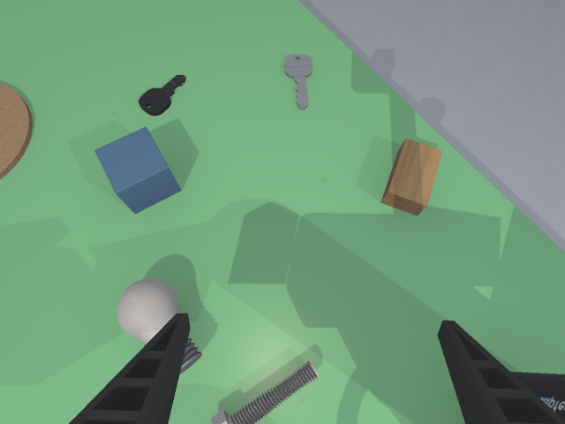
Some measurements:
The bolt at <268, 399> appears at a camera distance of 18.0 cm.
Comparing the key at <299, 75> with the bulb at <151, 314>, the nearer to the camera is the bulb.
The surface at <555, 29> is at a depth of 141.0 cm.
